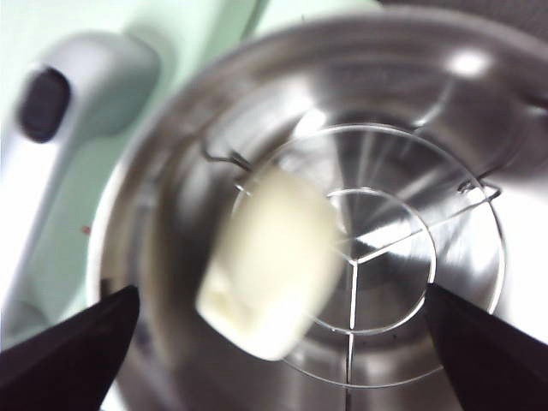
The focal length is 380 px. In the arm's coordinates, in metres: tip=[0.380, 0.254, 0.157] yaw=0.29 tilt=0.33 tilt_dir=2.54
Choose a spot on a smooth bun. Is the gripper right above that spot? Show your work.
Smooth bun: pixel (271, 261)
Going straight down, the gripper lands at: (283, 297)
Offset right in the image: about -0.005 m
Offset up in the image: about 0.012 m
Image right, in the arm's axes = (cos(yaw), sin(yaw)) = (cos(0.29), sin(0.29)) = (0.958, 0.286)
Image up, in the arm's axes = (-sin(yaw), cos(yaw)) = (-0.286, 0.958)
Move = offset right * image right + offset up * image up = -0.005 * (0.958, 0.286) + 0.012 * (-0.286, 0.958) = (-0.008, 0.010) m
New position = tip + move = (0.380, 0.254) + (-0.008, 0.010) = (0.372, 0.264) m
Distance to move = sqrt((-0.008)^2 + 0.010^2) = 0.013 m
Lined up (within 0.02 m)? 0.013 < 0.02, so yes
